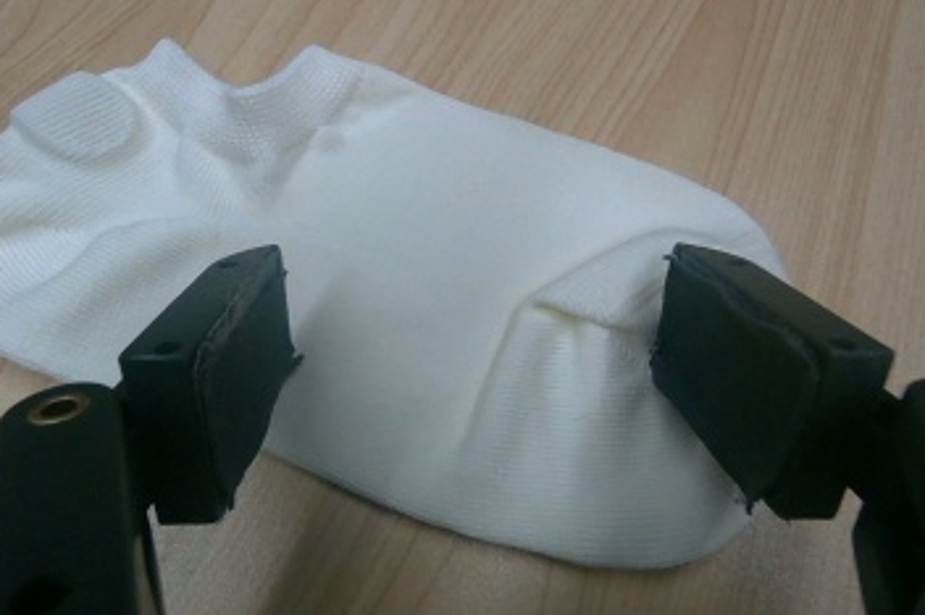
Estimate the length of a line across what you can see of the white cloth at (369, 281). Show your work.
True size ≈ 8.0 cm
Edge pixels: (304, 466), (437, 94)
Size in pixels = √((437 − 304)² + (466 − 94)²) = 395 px
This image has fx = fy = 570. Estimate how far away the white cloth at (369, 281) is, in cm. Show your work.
Depth = focal length × true size ÷ size in pixels = 570 × 8.0 ÷ 395 = 11.5 cm
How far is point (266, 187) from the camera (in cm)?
10.9
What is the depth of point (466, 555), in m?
0.092
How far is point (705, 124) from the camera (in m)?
0.131
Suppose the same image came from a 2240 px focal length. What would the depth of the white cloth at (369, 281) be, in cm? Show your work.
Depth = focal length × true size ÷ size in pixels = 2240 × 8.0 ÷ 395 = 45.4 cm
